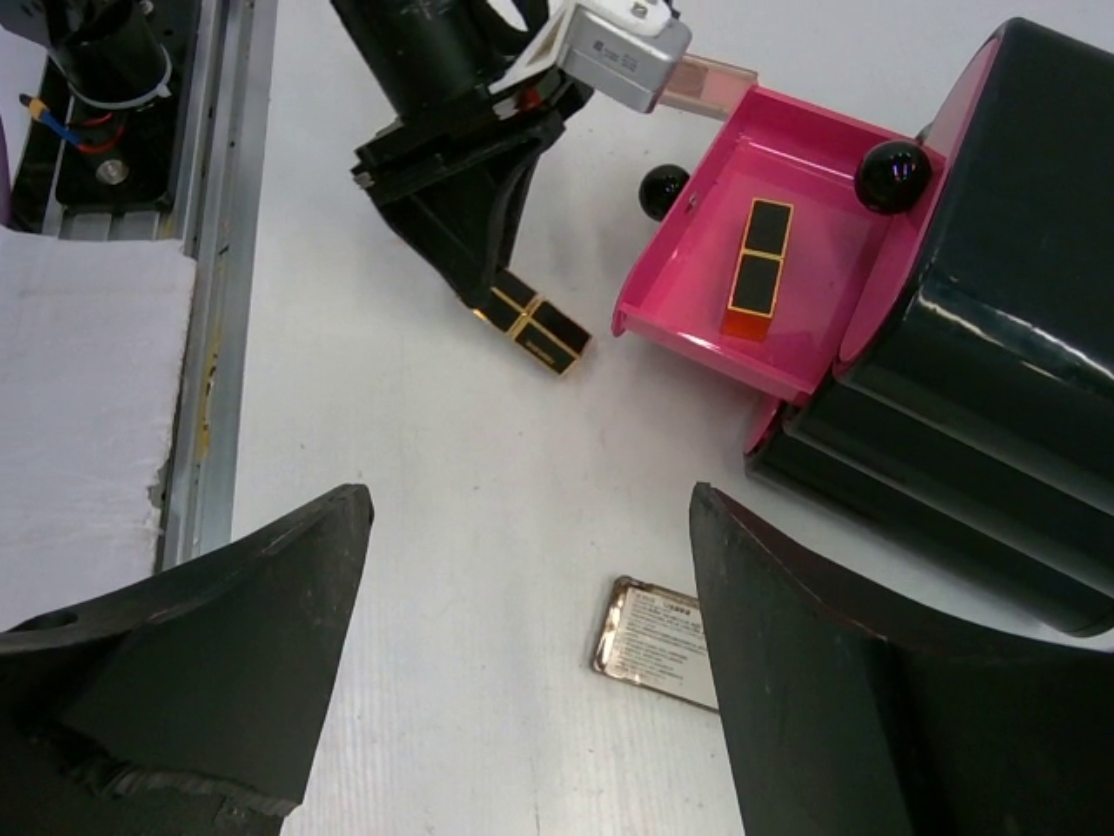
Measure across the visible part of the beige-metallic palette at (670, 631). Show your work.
Physical span: about 5.1 cm
Endpoints: (651, 689), (683, 593)
Span in the image = sqrt((683 - 651)^2 + (689 - 593)^2) = 101 px
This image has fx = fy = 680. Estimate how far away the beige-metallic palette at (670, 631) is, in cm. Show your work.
Distance from the camera = focal length * physical span / span in the image = 680 * 5.1 / 101 = 34.3 cm
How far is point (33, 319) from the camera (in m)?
0.40
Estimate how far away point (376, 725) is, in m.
0.34
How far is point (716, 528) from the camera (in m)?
0.13
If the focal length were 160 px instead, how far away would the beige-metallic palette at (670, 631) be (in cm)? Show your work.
Distance from the camera = focal length * physical span / span in the image = 160 * 5.1 / 101 = 8.1 cm
